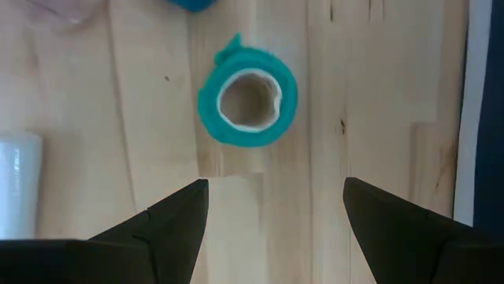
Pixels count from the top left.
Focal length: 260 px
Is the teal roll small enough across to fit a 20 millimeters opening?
no
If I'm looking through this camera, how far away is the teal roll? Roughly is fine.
111 millimeters
